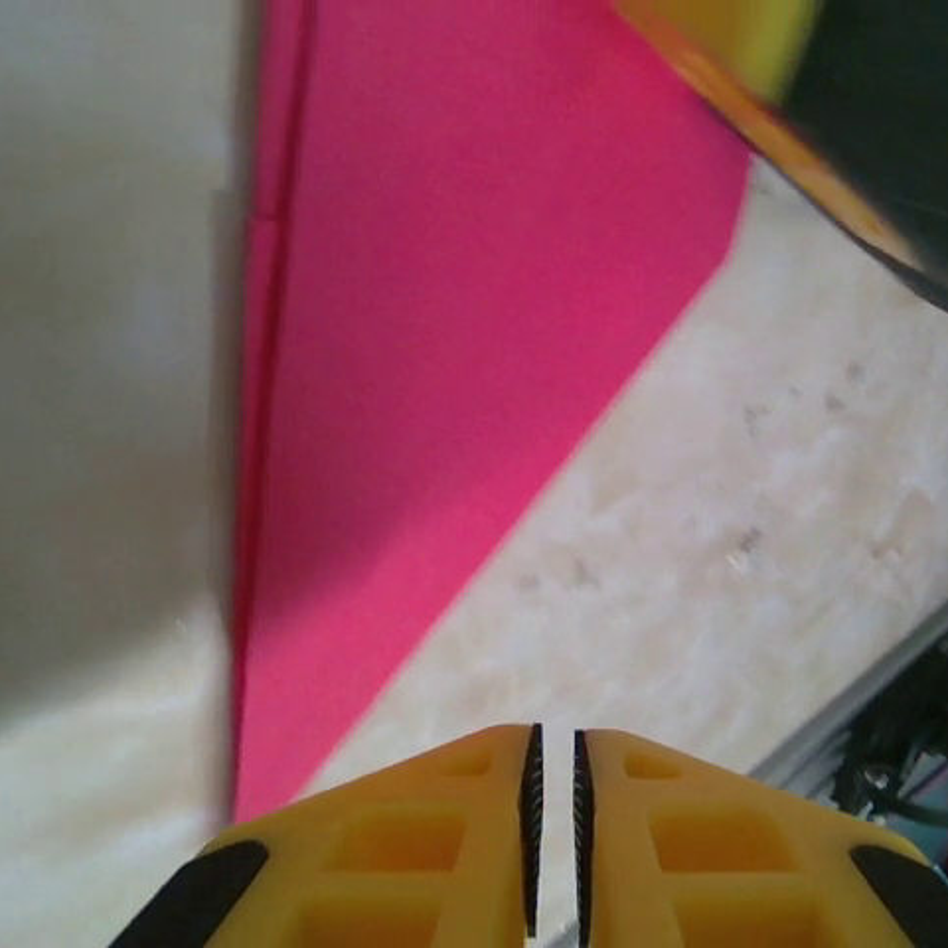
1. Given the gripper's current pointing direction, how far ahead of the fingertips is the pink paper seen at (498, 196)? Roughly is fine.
4 centimetres in the pointing direction.
